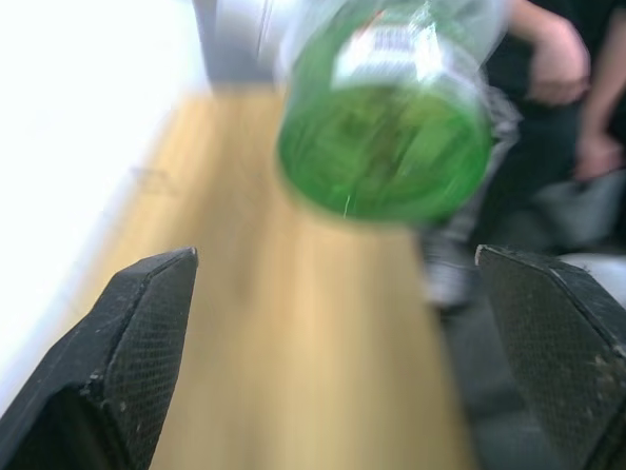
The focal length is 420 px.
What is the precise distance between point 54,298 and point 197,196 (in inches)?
6.79

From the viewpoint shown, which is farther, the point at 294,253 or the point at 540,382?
the point at 294,253

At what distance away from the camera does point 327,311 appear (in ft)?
1.07

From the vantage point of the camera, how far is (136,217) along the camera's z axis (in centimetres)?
42.0

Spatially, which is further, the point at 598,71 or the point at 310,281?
the point at 598,71

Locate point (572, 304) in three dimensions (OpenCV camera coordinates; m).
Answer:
(0.043, 0.011, 0.069)

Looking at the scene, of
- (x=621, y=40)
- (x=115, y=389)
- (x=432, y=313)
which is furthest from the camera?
(x=621, y=40)

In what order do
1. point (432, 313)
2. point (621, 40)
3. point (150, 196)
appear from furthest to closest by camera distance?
point (621, 40), point (150, 196), point (432, 313)

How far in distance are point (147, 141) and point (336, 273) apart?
297 mm

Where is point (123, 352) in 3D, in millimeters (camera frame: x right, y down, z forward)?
(-29, 18, 62)

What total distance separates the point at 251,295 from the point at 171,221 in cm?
13.2

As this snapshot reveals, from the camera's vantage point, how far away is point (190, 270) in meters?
0.10

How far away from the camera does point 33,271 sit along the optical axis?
0.980 ft

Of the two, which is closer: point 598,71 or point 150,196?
point 150,196

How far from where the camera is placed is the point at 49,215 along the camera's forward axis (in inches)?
12.52

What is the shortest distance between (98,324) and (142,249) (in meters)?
0.34

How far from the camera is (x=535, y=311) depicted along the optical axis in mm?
79

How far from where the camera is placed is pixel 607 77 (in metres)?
0.87

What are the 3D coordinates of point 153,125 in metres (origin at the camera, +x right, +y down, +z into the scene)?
(-0.200, -0.137, 0.512)

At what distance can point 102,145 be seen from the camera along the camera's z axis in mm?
398

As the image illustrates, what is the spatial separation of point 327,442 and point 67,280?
9.60 inches

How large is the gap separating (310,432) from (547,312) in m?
0.22

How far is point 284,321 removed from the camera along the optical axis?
0.32 meters
